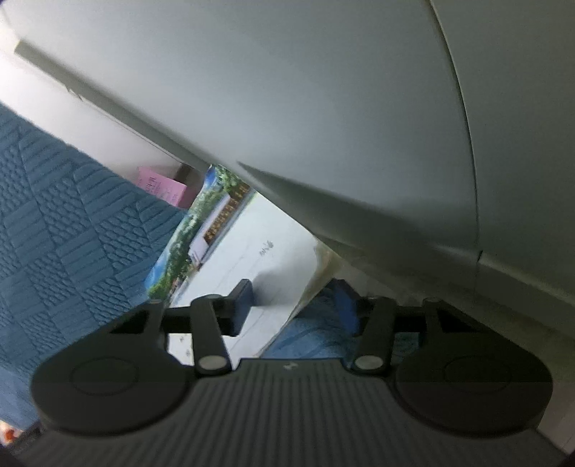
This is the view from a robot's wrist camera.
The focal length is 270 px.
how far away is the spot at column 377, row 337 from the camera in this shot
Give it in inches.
Roughly 2.7 in.
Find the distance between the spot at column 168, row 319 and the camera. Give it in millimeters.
Looks like 80 mm.
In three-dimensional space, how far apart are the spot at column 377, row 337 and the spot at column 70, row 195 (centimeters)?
My estimate is 27.2 cm.
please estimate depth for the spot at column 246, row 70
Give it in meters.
I'd say 0.099 m.
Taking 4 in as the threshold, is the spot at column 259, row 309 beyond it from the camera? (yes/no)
Yes
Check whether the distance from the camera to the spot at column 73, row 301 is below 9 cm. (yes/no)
No
